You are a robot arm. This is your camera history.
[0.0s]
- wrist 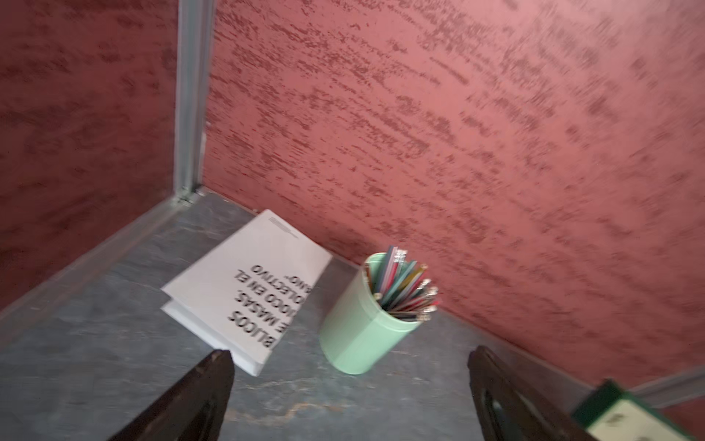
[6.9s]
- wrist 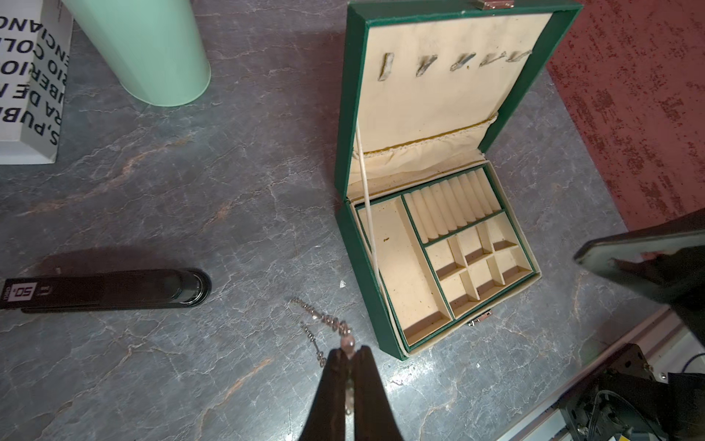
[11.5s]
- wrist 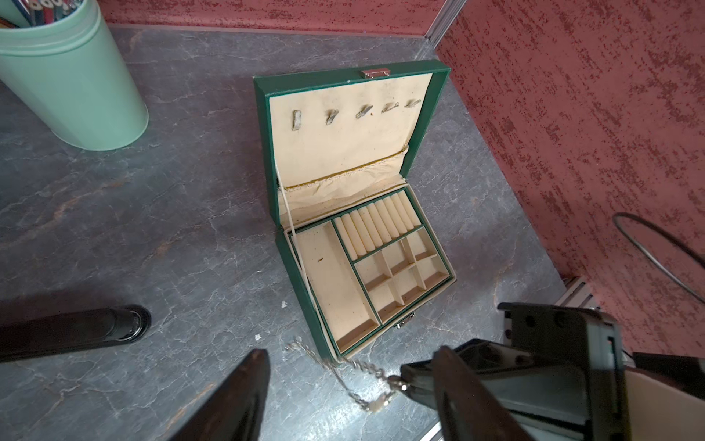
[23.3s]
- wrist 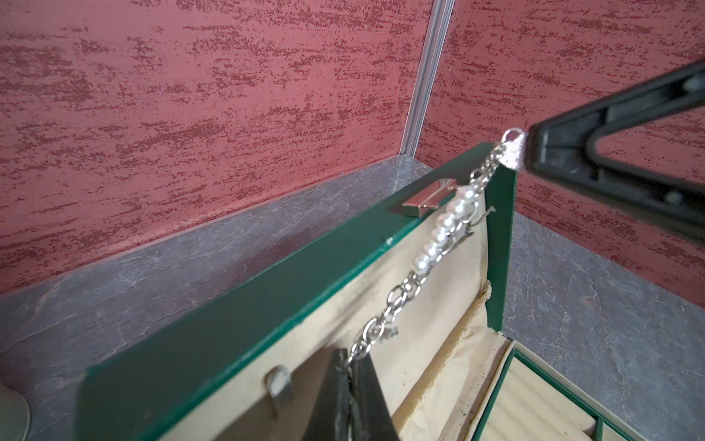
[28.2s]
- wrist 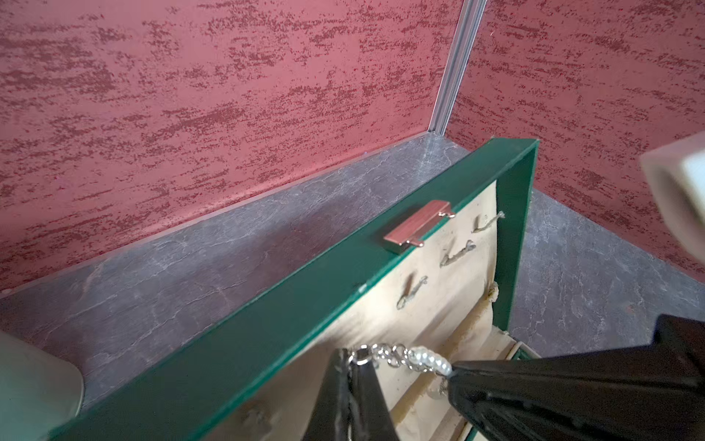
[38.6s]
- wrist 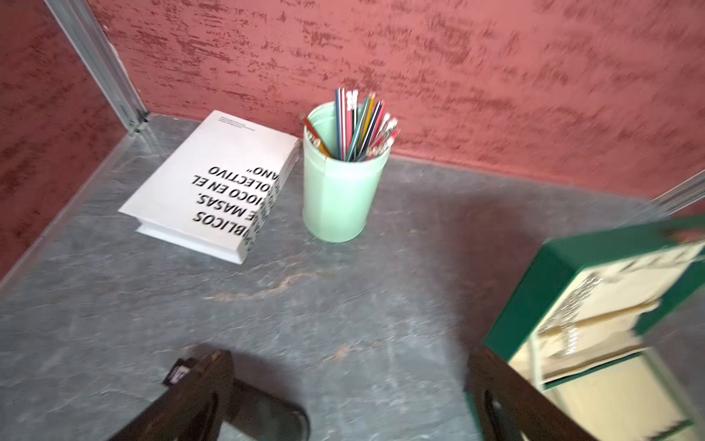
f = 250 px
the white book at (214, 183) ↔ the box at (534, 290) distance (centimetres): 38.8
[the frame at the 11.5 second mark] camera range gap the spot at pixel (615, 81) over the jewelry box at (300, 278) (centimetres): 16.4
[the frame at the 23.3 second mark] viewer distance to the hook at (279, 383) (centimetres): 8.2
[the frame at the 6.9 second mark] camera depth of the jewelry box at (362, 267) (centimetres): 29.8
